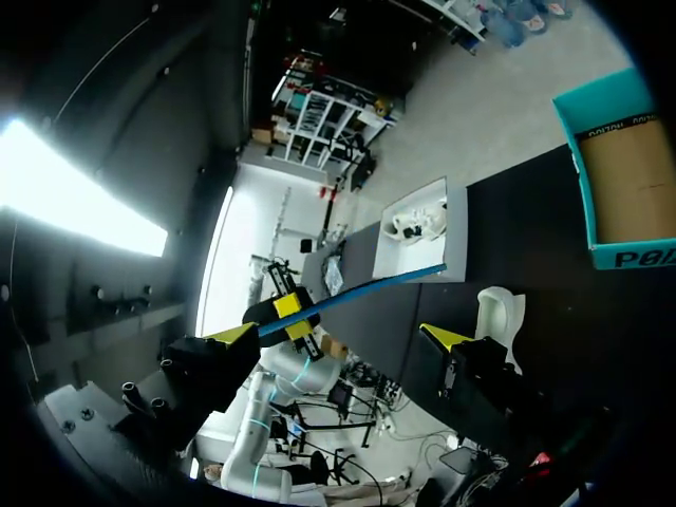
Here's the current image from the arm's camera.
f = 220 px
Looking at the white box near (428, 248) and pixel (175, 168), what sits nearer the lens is the white box near (428, 248).
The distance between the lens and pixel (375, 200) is 11 feet.
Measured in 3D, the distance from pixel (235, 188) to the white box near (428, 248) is 16 feet.
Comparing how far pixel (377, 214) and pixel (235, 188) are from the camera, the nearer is pixel (377, 214).
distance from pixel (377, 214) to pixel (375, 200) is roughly 1 foot
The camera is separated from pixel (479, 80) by 5 feet.
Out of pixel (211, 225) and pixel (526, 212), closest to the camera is pixel (526, 212).
